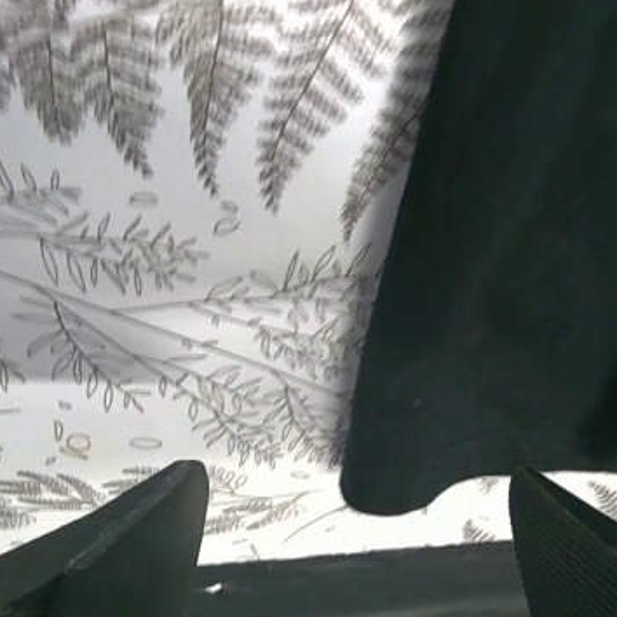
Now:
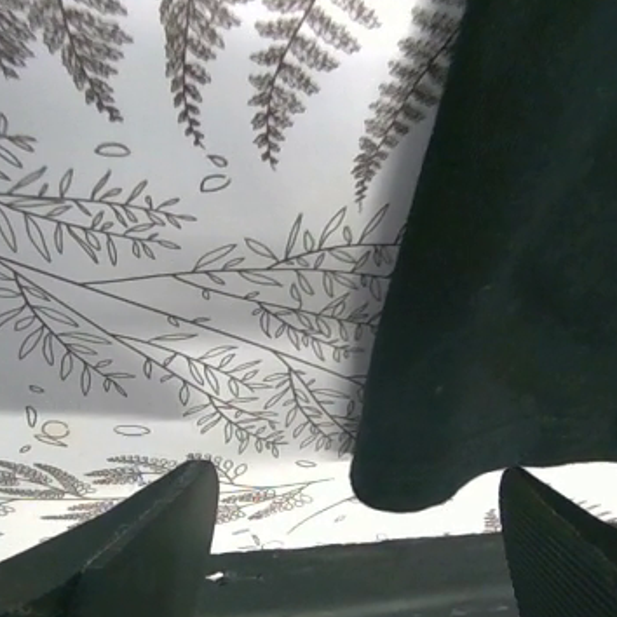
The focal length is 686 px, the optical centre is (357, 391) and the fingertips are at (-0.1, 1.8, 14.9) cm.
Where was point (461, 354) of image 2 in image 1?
[435, 371]
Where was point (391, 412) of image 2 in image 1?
[375, 423]
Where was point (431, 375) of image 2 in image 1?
[410, 390]
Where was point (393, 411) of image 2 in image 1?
[377, 422]
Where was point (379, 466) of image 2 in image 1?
[365, 473]
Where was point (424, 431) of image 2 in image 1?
[404, 441]
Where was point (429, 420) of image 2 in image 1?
[409, 431]
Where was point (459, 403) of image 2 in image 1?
[435, 415]
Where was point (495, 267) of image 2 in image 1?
[462, 294]
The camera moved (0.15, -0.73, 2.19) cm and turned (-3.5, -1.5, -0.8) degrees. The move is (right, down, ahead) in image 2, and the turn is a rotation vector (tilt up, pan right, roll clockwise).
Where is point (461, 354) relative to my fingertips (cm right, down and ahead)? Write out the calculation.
Same point in image 1: (435, 371)
Lens distortion: small
Without the rotation = (435, 371) rotated by (3.5, 1.5, 0.8) degrees = (454, 330)
Disparity in y = 330 − 354 = -24 px
Pixels from centre = 330 − 391 = -61 px
Depth = (focal length × move down − pixels from centre × move ahead) ÷ disparity = (686 × (-0.73) − (-61) × 2.19) ÷ (-24) = (-500.78 − (-133.59)) ÷ (-24) = -367.19 ÷ (-24) = 15.3 cm
Right of the camera = (x − centre x) × depth ÷ focal length = (461 − 357) × 15.3 ÷ 686 = 2.3 cm
Down from the camera = (y − centre y) × depth ÷ focal length = (354 − 391) × 15.3 ÷ 686 = -0.8 cm
Offset = (right, down, depth) − fingertips = (2.3, -0.8, 15.3) − (-0.1, 1.8, 14.9) = (2.4, -2.6, 0.4) cm
Between the fingers? no
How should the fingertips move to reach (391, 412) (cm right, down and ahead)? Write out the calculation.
Same point in image 1: (375, 423)
Lens distortion: small
Without the rotation = (375, 423) rotated by (3.5, 1.5, 0.8) degrees = (393, 381)
Disparity in y = 381 − 412 = -31 px
Pixels from centre = 381 − 391 = -10 px
Depth = (focal length × move down − pixels from centre × move ahead) ÷ disparity = (686 × (-0.73) − (-10) × 2.19) ÷ (-31) = (-500.78 − (-21.9)) ÷ (-31) = -478.88 ÷ (-31) = 15.4 cm
Right of the camera = (x − centre x) × depth ÷ focal length = (391 − 357) × 15.4 ÷ 686 = 0.8 cm
Down from the camera = (y − centre y) × depth ÷ focal length = (412 − 391) × 15.4 ÷ 686 = 0.5 cm
Offset = (right, down, depth) − fingertips = (0.8, 0.5, 15.4) − (-0.1, 1.8, 14.9) = (0.9, -1.3, 0.5) cm
Between the fingers? maybe
